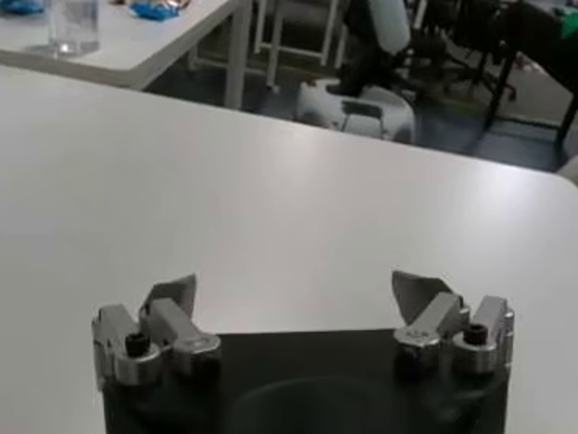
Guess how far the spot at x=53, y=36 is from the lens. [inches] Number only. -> 28.6
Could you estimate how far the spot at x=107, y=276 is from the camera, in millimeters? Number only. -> 360
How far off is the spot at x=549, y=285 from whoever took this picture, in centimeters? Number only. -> 42.0
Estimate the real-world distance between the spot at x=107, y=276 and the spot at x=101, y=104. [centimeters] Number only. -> 30.7
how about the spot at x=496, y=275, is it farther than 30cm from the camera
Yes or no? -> yes
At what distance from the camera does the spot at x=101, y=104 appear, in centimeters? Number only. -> 59.8
